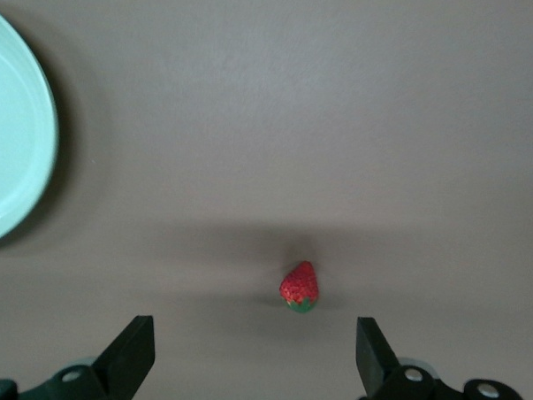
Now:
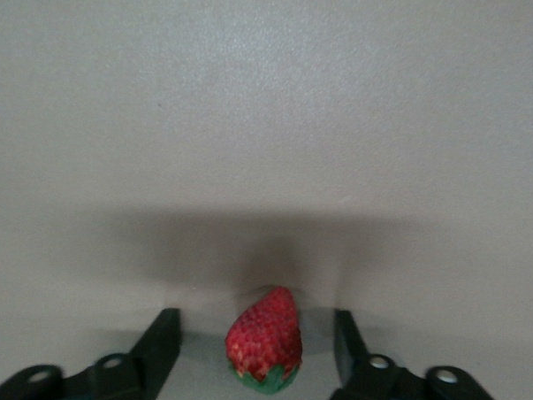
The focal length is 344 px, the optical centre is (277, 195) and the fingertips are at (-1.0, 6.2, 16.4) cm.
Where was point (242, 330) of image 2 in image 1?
[288, 281]
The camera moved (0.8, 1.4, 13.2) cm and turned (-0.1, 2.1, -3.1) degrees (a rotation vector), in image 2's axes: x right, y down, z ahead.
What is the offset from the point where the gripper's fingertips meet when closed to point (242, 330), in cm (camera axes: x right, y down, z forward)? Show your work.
Match in image 1: (288, 281)
Lens distortion: small
Without the rotation = (288, 281) rotated by (0.1, -2.1, 3.1) degrees = (271, 280)
Parallax in y = 280 - 330 = -50 px
Pixels from centre = 280 - 195 = 85 px
Depth = (focal length × move down - pixels from centre × move ahead) / parallax = (344 × 1.4 - 85 × 13.2) / (-50) = (481.6 - 1122) / (-50) = -640.4 / (-50) = 12.8 cm
Right of the camera = (x - centre x) × depth / focal length = (242 - 277) × 12.8 / 344 = -1.3 cm
Down from the camera = (y - centre y) × depth / focal length = (330 - 195) × 12.8 / 344 = 5.0 cm
Offset = (right, down, depth) - fingertips = (-1.3, 5.0, 12.8) - (-1.0, 6.2, 16.4) = (-0.3, -1.2, -3.6) cm
Would closing now pinch that exact spot? maybe
